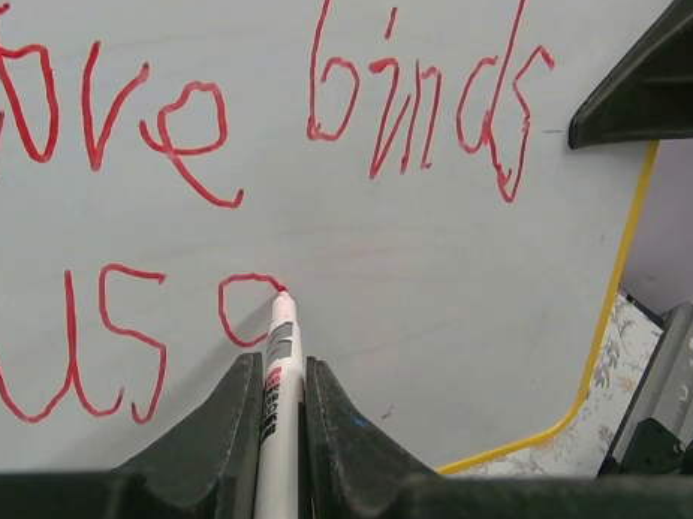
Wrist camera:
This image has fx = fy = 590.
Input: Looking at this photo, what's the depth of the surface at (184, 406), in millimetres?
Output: 204 millimetres
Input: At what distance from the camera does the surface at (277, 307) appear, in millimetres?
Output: 192 millimetres
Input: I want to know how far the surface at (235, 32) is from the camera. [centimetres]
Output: 17.2 centimetres
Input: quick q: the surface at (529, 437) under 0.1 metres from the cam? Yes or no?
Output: No
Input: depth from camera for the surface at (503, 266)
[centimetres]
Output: 26.7 centimetres
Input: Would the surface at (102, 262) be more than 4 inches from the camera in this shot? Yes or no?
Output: Yes
